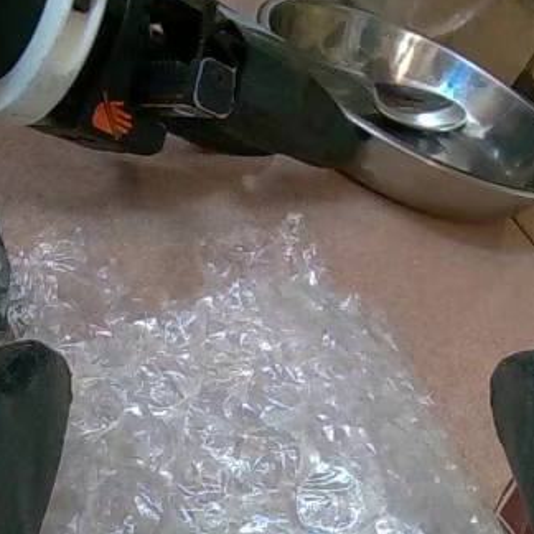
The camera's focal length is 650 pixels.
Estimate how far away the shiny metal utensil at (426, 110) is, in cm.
34.2
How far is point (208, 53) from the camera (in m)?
0.173
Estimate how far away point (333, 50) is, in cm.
34.9
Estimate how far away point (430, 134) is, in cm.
33.7
